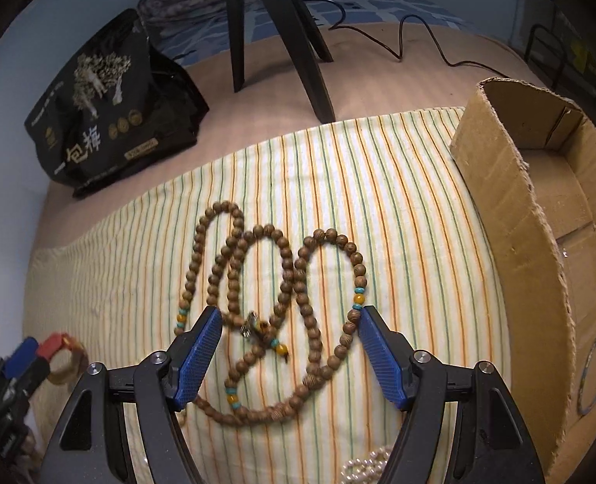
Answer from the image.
Taking depth into account, the point at column 213, row 259 and the point at column 340, row 76 are 8.3 inches apart.
For the point at column 297, row 248 versus the point at column 376, row 63, the deeper object is the point at column 376, row 63.
As for the point at column 308, row 386 and the point at column 340, row 76, the farther away is the point at column 340, row 76.
From the viewpoint of this photo, the point at column 225, row 383 is 4.4 inches away.
Along the camera's viewing axis, the point at column 213, row 259 is 5.7 inches out.
Looking through the camera, the point at column 148, row 158 is about 7.8 inches away.
The 3D distance between the point at column 376, row 63 and the point at column 225, row 383 comes to 12.3 inches.
